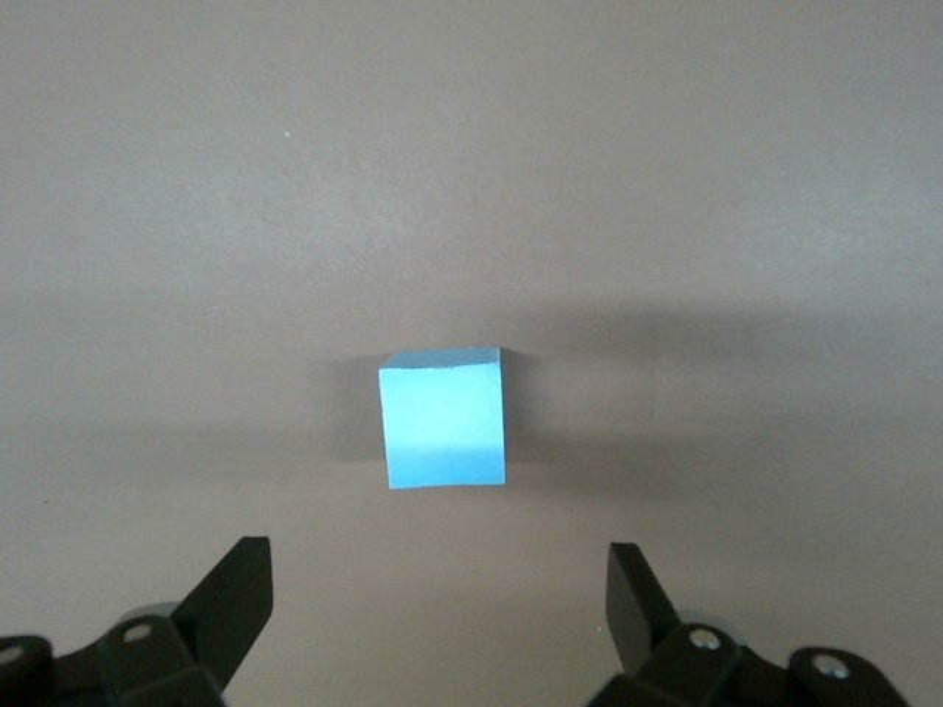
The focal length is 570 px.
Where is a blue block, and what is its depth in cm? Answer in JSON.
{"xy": [442, 419], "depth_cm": 27.1}
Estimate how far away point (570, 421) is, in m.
0.333
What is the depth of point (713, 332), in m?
0.323
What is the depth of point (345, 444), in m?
0.338
